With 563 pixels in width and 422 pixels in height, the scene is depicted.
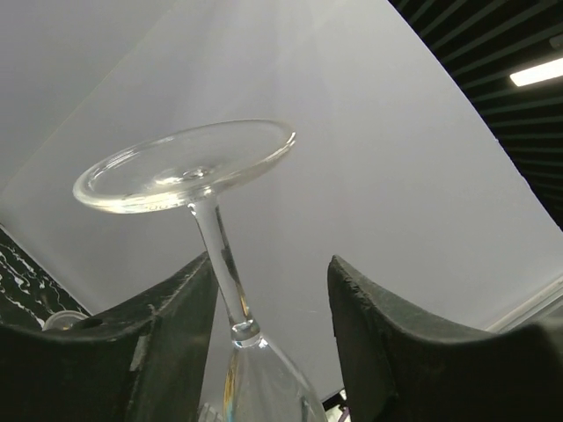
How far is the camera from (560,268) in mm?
747

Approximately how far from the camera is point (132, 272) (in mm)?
838

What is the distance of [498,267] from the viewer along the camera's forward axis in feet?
2.486

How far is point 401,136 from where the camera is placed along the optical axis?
72.2cm

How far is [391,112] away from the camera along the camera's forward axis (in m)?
0.715

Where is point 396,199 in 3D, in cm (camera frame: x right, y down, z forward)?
(26.3, -3.1, 74.7)

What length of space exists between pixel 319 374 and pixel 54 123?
0.867 metres

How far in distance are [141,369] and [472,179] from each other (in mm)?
805

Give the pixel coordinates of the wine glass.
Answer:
(185, 163)

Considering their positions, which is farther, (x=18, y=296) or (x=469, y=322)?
(x=469, y=322)

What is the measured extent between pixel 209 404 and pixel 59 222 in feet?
1.982

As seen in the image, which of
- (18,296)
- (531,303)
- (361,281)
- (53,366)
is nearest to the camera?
(53,366)

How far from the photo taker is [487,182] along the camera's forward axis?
28.51 inches

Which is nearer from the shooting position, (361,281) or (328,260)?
(361,281)

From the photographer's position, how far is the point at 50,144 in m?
0.808

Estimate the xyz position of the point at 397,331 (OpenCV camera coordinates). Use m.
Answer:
(0.023, 0.022, 0.065)

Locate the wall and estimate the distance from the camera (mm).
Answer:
(369, 158), 736 mm

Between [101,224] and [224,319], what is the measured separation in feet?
1.233

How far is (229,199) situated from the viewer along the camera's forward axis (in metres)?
0.782
